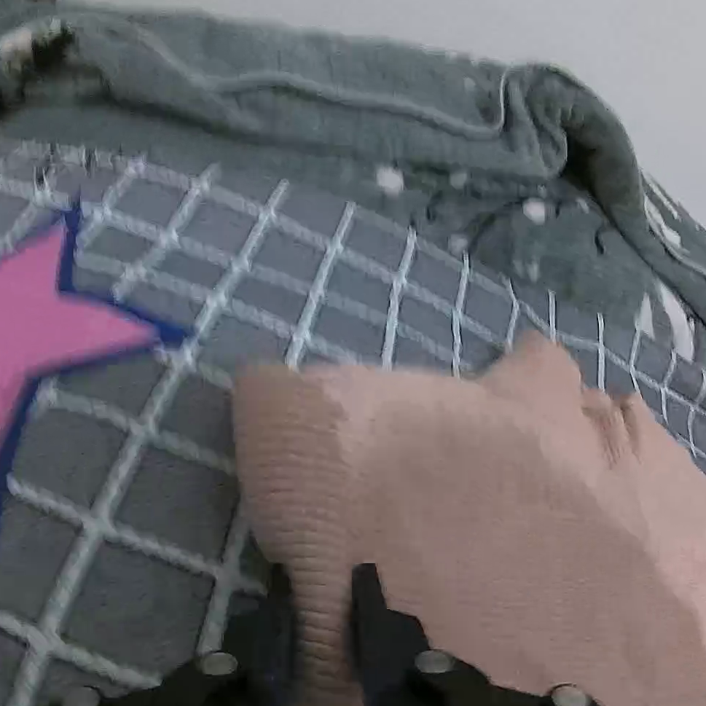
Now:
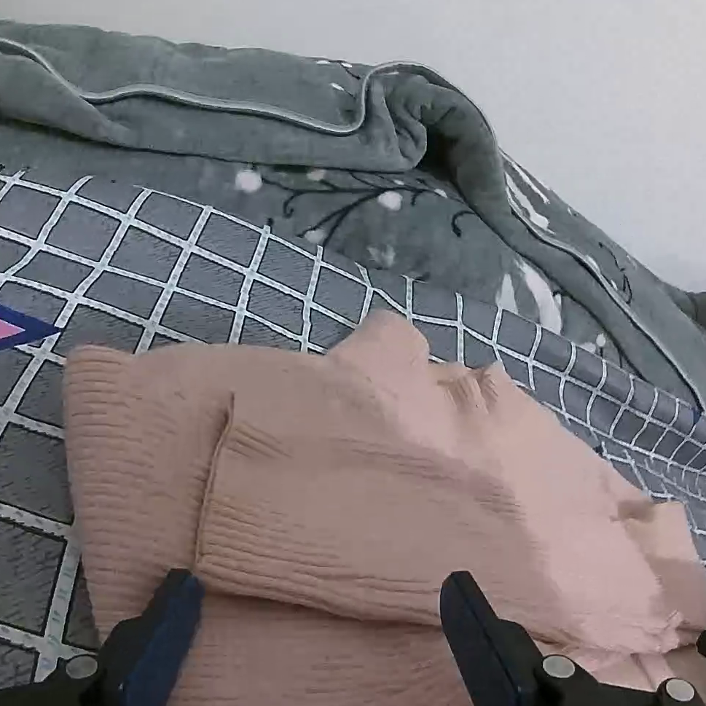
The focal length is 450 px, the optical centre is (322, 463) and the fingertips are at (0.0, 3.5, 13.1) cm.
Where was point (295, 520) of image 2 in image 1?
[465, 560]
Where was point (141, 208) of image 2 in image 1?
[279, 206]
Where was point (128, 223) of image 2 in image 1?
[266, 222]
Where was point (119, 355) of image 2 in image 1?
[294, 373]
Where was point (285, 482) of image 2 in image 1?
[456, 517]
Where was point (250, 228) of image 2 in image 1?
[396, 232]
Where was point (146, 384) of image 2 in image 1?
[326, 406]
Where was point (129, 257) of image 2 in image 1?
[270, 260]
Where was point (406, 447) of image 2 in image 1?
[556, 481]
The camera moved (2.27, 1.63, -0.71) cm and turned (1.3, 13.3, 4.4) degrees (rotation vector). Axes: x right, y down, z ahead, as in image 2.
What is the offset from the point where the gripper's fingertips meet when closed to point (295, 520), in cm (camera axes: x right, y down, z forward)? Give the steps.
Same point in image 1: (465, 560)
Lens distortion: too large to triangulate
Depth: about 13.1 cm
Right of the camera = (x - centre x) * depth / focal length = (295 - 322) * 13.1 / 450 = -0.8 cm
Down from the camera = (y - centre y) * depth / focal length = (520 - 463) * 13.1 / 450 = 1.7 cm
Offset = (right, down, depth) - fingertips = (-0.8, 1.7, 13.1) - (0.0, 3.5, 13.1) = (-0.8, -1.8, 0.0) cm
Between the fingers? maybe
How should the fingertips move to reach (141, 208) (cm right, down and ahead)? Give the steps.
Same point in image 1: (279, 206)
Lens distortion: too large to triangulate
Depth: about 22.6 cm
Right of the camera: about -11.0 cm
Down from the camera: about -15.5 cm
Offset = (right, down, depth) - fingertips = (-11.0, -15.5, 22.6) - (0.0, 3.5, 13.1) = (-11.0, -19.0, 9.5) cm
Between the fingers? no
